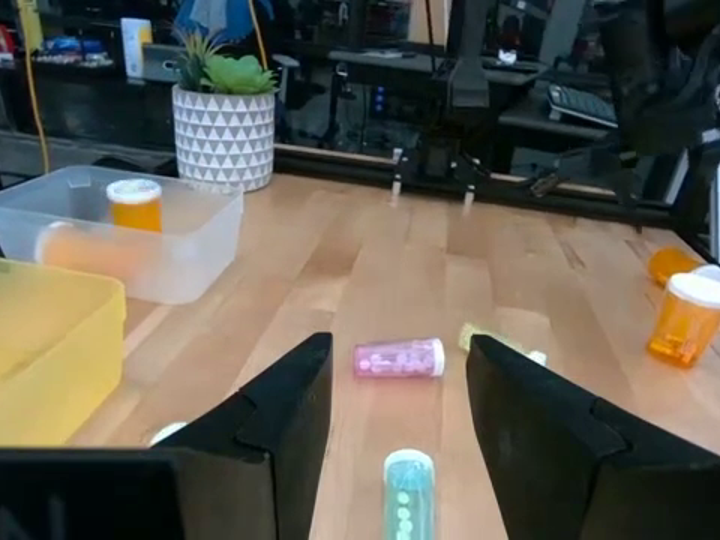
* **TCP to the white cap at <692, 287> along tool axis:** 26.1 cm
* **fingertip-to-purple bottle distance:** 23.6 cm
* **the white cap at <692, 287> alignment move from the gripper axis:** right: 25.4 cm, down: 8.5 cm
